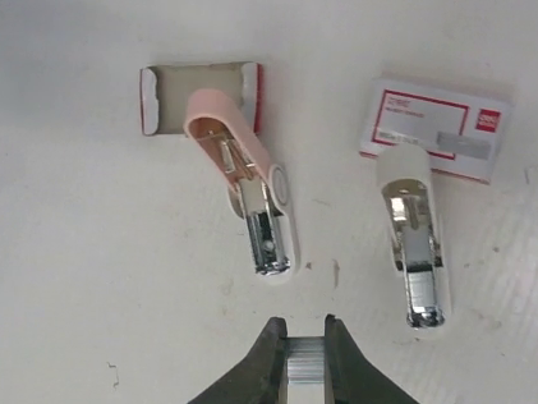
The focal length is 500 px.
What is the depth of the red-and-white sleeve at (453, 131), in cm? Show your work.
Physical size: about 6.6 cm
Endpoints: (368, 112), (500, 143)
Apparent size = sqrt((500 - 368)^2 + (143 - 112)^2) = 136 px
Depth = focal length * physical size / apparent size = 500 * 6.6 / 136 = 24.3 cm
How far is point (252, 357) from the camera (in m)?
0.109
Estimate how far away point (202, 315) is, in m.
0.306
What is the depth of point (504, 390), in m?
0.265
